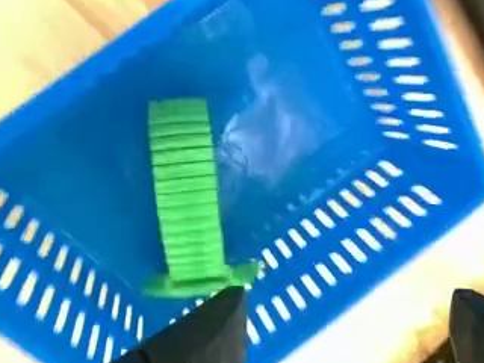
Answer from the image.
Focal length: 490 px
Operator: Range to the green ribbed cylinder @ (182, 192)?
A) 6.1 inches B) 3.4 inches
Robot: A)
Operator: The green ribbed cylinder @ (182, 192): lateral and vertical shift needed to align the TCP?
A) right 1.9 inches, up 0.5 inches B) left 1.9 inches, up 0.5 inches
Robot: B)
